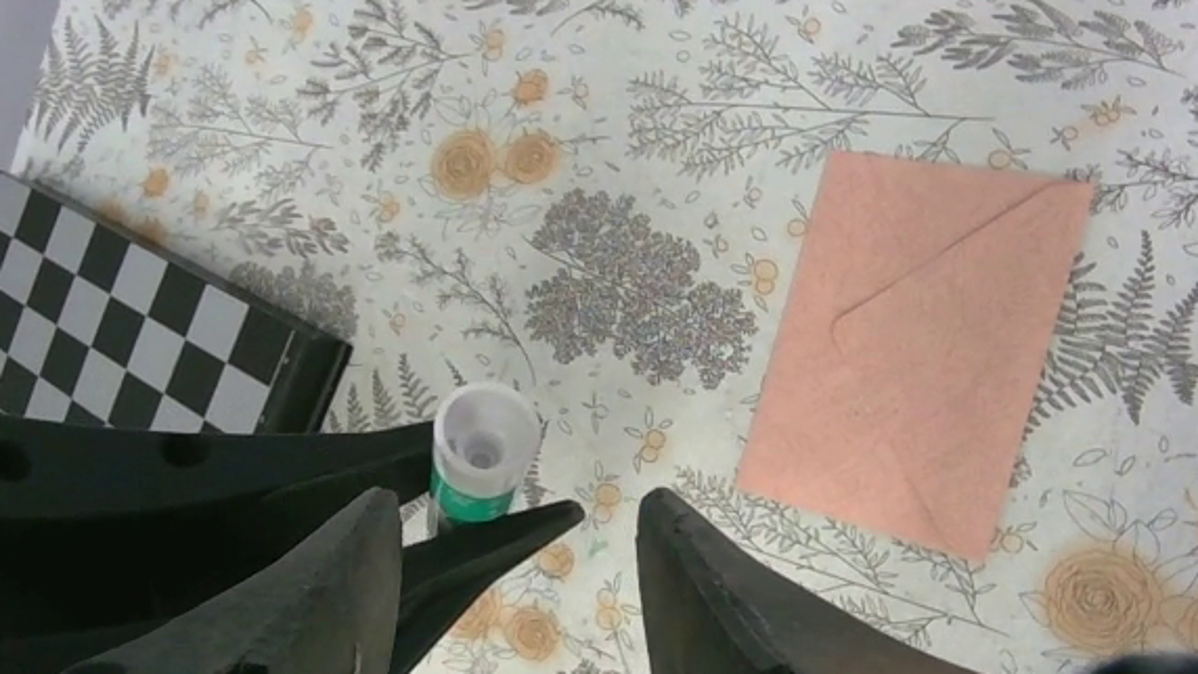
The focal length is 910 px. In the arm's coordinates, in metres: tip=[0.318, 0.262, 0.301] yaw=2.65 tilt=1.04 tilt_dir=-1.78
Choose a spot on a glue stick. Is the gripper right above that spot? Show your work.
Glue stick: pixel (484, 428)
Where the gripper would land: (800, 498)
Offset right in the picture: about -0.016 m
Offset up in the picture: about 0.015 m
Picture right, in the arm's axes = (cos(yaw), sin(yaw)) = (cos(2.65), sin(2.65)) = (-0.882, 0.472)
Picture up, in the arm's axes = (-sin(yaw), cos(yaw)) = (-0.472, -0.882)
Move = offset right * picture right + offset up * picture up = -0.016 * (-0.882, 0.472) + 0.015 * (-0.472, -0.882) = (0.007, -0.021) m
Goal = tip + move = (0.318, 0.262) + (0.007, -0.021) = (0.325, 0.241) m
Length of the move = sqrt(0.007^2 + (-0.021)^2) = 0.022 m
Lined up (within 0.02 m)? 0.022 >= 0.02, so no
